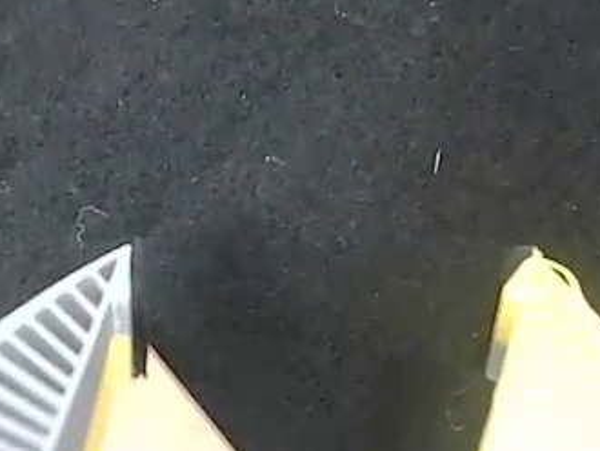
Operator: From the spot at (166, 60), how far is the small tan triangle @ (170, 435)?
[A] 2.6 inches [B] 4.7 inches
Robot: [A]
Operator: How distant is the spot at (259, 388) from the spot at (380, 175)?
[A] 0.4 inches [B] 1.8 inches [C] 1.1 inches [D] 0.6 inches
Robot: [B]
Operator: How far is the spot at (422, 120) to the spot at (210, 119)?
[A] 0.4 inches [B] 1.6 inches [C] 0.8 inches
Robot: [B]
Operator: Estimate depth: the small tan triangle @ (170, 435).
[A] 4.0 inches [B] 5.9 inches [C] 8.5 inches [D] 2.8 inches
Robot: [B]
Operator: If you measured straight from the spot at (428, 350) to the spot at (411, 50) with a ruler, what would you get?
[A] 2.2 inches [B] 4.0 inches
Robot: [A]
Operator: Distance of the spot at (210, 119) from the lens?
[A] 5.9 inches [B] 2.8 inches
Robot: [A]
